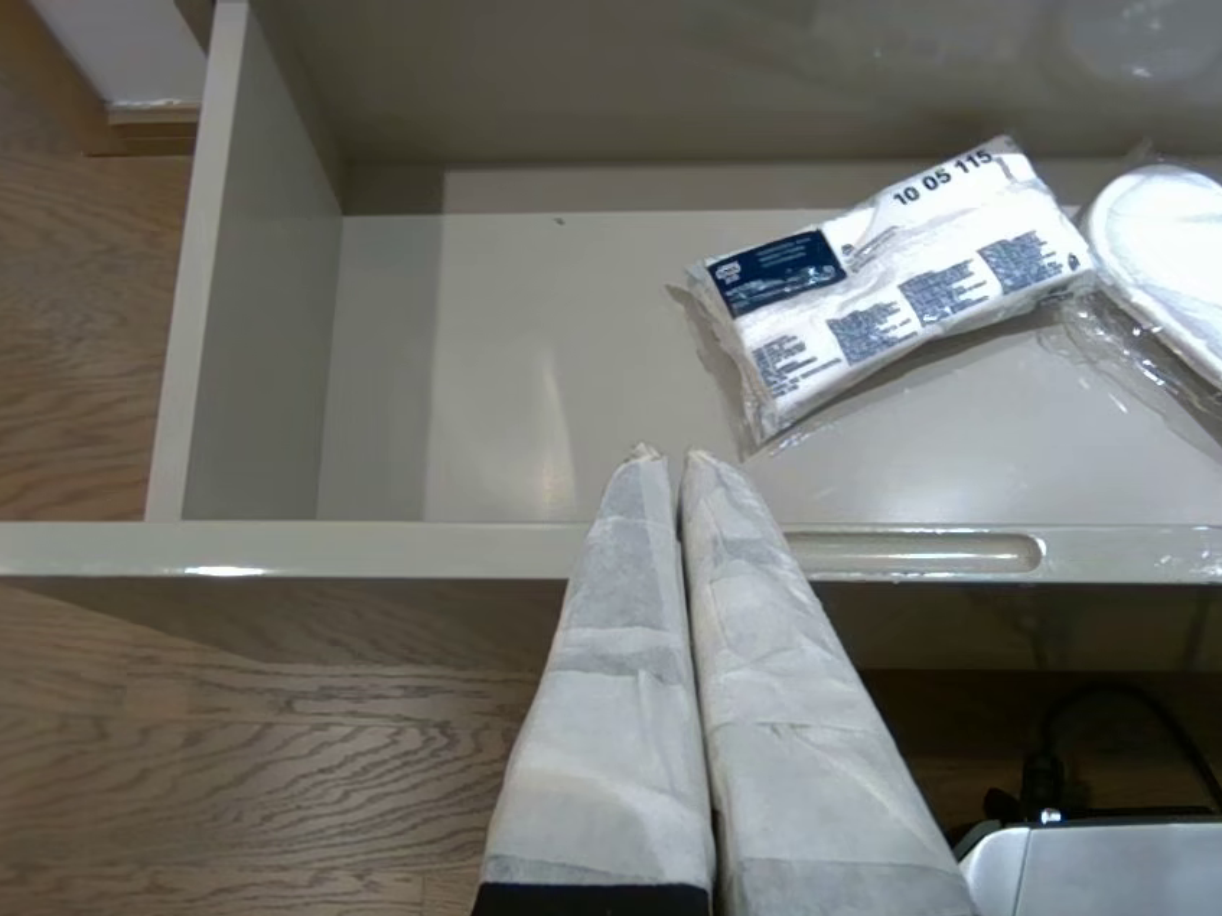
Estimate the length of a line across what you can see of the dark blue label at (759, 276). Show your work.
Real size: about 6.8 cm
Endpoints: (719, 291), (832, 251)
Size in pixels = sqrt((832 - 719)^2 + (291 - 251)^2) = 120 px
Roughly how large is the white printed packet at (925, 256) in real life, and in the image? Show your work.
Real size: about 19.5 cm
Endpoints: (727, 354), (1050, 195)
Size in pixels = sqrt((1050 - 727)^2 + (354 - 195)^2) = 360 px
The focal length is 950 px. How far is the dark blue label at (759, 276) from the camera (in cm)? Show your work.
Depth = focal length * real size / size in pixels = 950 * 6.8 / 120 = 53.8 cm
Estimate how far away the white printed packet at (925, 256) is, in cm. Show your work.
Depth = focal length * real size / size in pixels = 950 * 19.5 / 360 = 51.5 cm
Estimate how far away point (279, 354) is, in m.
0.472
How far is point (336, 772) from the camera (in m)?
0.874
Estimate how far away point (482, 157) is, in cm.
57.7
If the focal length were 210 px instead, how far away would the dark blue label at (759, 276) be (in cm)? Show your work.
Depth = focal length * real size / size in pixels = 210 * 6.8 / 120 = 11.9 cm
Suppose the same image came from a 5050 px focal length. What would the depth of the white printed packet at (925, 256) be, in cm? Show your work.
Depth = focal length * real size / size in pixels = 5050 * 19.5 / 360 = 273.5 cm
